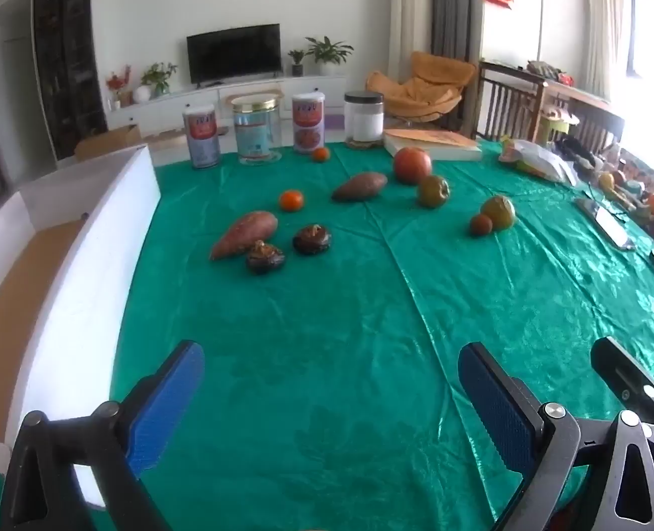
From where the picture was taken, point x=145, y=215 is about 39.3 centimetres away.
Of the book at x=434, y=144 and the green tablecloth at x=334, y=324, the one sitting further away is the book.
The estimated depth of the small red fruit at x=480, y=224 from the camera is 36.8 centimetres.
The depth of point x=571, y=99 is 207.6 centimetres.
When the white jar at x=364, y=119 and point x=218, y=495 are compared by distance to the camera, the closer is point x=218, y=495.
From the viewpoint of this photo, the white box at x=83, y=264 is 21.1 centimetres away.
